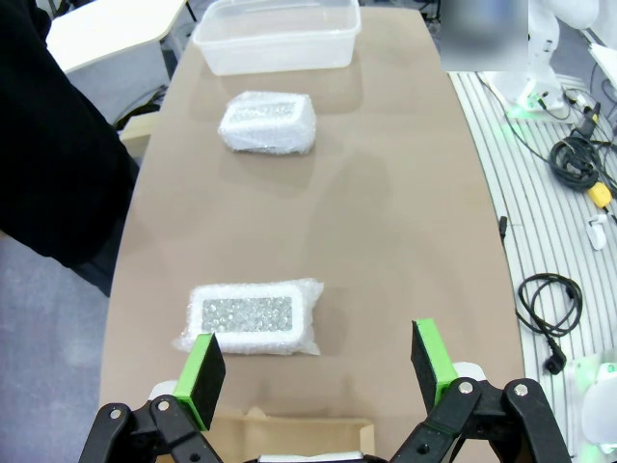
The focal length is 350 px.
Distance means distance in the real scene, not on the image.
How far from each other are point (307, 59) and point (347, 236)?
0.375 meters

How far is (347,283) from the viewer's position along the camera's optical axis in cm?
46.8

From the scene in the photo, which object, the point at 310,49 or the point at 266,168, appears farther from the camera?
the point at 310,49

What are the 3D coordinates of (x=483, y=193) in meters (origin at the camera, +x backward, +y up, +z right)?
(-0.515, 0.070, 0.276)

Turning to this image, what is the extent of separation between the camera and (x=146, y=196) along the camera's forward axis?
554 millimetres

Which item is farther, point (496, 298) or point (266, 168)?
point (266, 168)

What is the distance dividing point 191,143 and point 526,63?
0.784 meters

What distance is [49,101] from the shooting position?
426 mm

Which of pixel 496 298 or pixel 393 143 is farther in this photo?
pixel 393 143

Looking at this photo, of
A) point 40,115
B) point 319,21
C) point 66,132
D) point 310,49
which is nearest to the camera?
point 40,115

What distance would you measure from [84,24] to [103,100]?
126.0 cm

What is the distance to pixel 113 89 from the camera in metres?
2.079

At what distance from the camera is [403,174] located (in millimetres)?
538

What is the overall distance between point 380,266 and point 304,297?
125 millimetres

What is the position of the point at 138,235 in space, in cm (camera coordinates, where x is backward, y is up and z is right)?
(-52.1, 0.2, -28.1)

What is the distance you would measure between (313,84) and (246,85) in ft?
0.447

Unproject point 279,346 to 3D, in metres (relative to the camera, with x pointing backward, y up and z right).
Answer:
(-0.390, -0.126, -0.038)

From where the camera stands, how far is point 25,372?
4.320 ft

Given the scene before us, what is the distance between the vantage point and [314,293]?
42.9cm

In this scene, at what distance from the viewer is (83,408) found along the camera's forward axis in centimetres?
124.7

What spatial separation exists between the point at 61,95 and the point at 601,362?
43.34 inches

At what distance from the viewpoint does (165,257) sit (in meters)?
0.502

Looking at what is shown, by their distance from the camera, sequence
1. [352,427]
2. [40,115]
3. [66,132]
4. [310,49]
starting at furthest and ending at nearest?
[310,49], [66,132], [40,115], [352,427]
